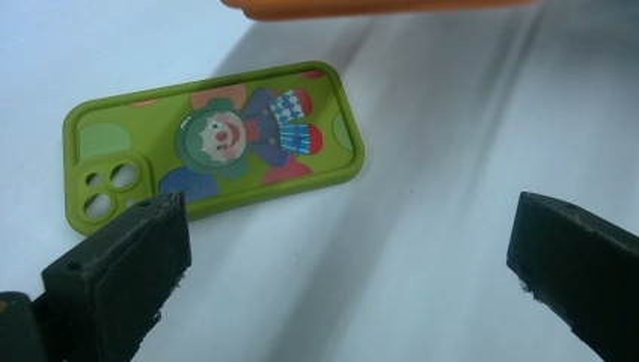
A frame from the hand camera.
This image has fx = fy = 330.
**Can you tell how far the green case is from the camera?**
Roughly 17.3 centimeters from the viewpoint.

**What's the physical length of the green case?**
I make the green case about 14.8 centimeters.

